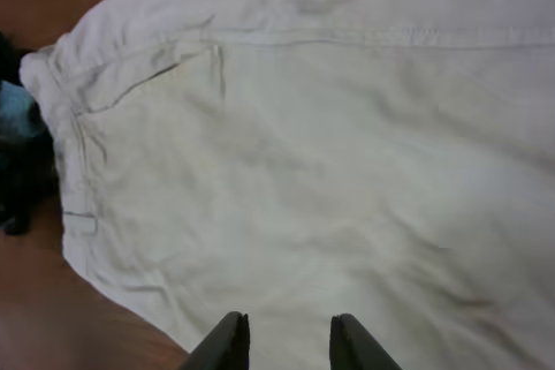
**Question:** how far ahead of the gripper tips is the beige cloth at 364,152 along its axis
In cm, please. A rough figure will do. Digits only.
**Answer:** 14

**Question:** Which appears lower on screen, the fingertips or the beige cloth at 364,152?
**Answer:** The fingertips.

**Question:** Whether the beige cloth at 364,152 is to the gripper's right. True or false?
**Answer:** True.

